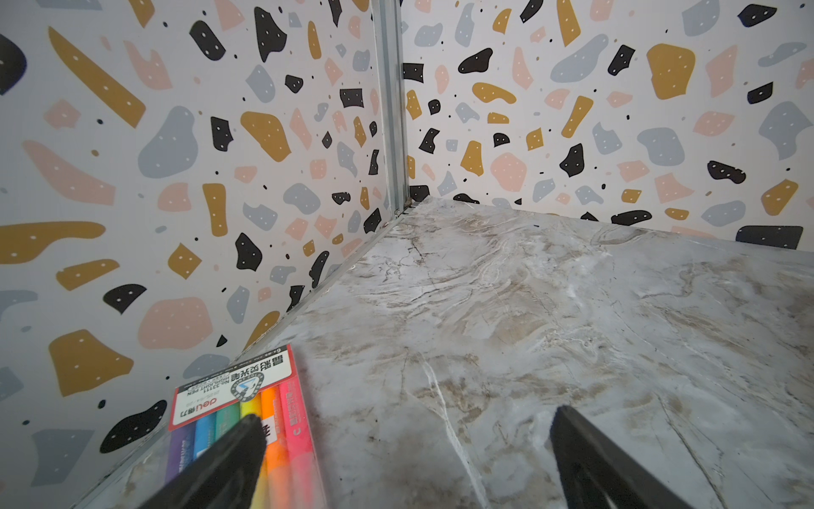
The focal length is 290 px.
the rainbow-striped highlighter packet located at <238, 396> offset left or right = Left 12.9 cm.
the rainbow-striped highlighter packet located at <238, 396> distance along gripper axis = 9.5 cm.
